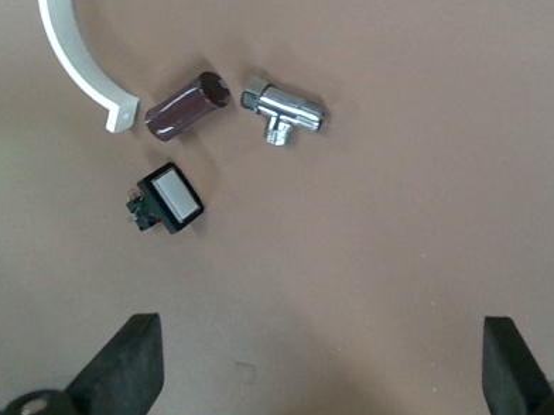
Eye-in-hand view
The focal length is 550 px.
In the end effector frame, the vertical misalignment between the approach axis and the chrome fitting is 0.063 meters up.
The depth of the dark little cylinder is 0.397 meters.
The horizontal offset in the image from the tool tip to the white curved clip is 0.214 meters to the left.
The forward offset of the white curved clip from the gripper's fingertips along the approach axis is 0.276 meters.
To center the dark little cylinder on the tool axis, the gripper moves 0.113 meters to the left and 0.068 meters up.
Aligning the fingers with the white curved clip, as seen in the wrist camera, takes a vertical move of 0.141 meters up.
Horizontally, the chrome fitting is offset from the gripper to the left.
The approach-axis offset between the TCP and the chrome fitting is 0.227 meters.
